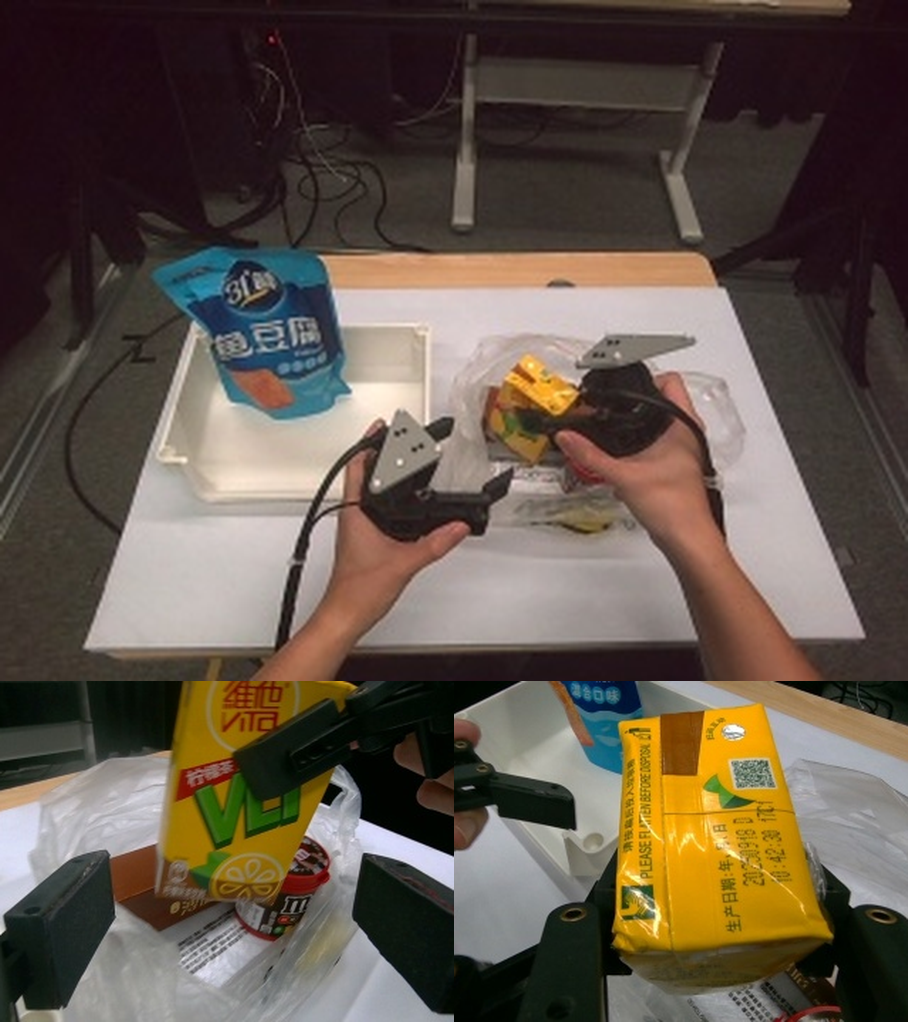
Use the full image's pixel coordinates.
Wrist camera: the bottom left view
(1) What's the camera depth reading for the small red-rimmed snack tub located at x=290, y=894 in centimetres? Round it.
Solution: 23 centimetres
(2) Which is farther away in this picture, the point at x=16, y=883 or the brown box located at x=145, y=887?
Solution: the point at x=16, y=883
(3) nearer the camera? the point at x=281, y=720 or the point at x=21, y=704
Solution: the point at x=281, y=720
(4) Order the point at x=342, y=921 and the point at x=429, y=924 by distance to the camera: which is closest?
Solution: the point at x=429, y=924
